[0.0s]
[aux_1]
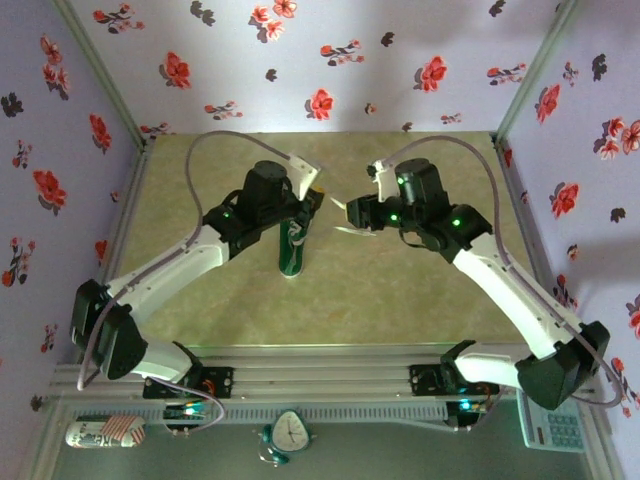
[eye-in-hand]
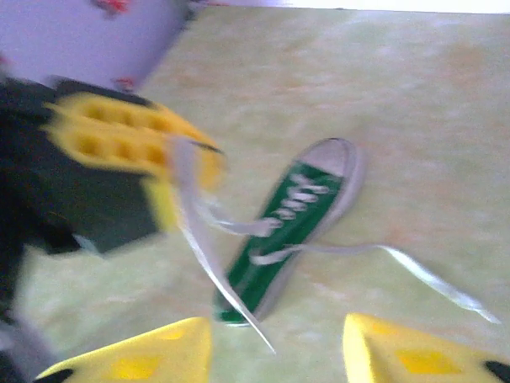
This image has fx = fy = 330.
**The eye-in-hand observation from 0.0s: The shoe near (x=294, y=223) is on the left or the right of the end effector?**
right

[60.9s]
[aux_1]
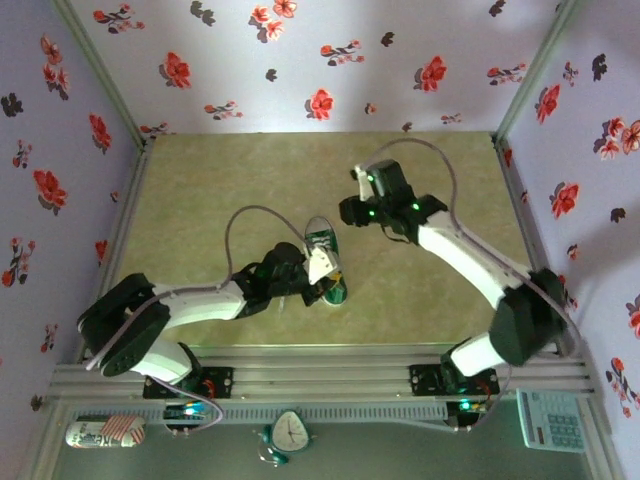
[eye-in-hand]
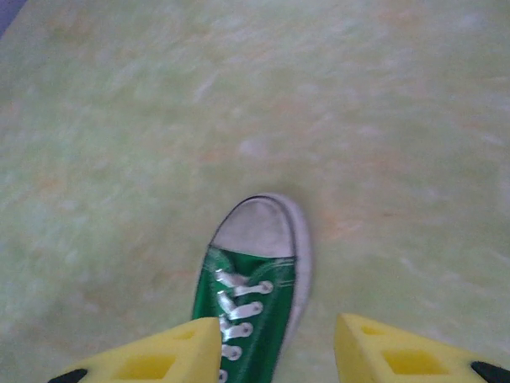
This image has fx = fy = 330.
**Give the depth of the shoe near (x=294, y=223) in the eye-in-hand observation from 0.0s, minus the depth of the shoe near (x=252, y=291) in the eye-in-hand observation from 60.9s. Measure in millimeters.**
129

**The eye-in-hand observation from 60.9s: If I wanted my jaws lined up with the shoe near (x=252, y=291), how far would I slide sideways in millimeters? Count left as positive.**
+16

